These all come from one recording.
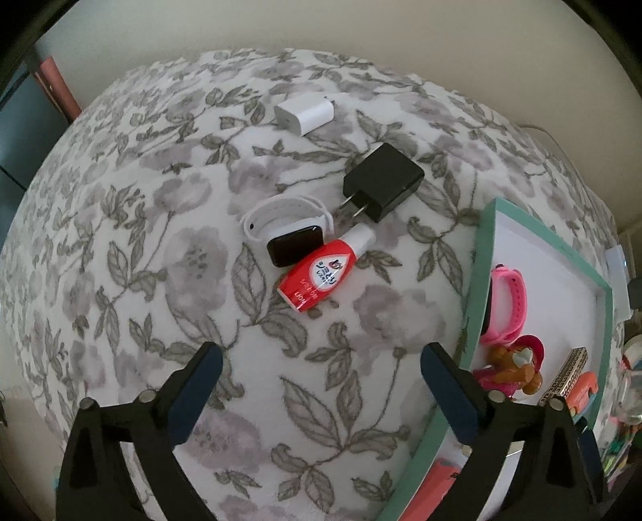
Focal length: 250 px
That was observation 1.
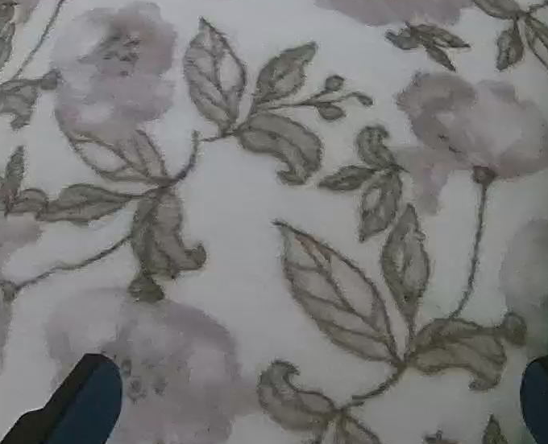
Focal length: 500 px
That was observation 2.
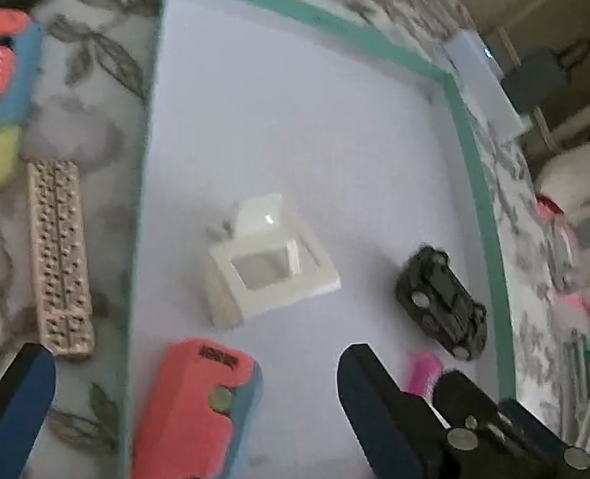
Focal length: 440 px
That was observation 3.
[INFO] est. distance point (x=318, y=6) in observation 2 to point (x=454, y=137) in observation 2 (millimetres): 83
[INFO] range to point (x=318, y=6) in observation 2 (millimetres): 203
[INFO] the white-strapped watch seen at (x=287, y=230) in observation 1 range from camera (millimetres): 146
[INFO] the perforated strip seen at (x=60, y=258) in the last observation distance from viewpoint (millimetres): 150
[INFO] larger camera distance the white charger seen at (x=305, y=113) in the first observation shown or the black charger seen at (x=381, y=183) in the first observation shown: white charger
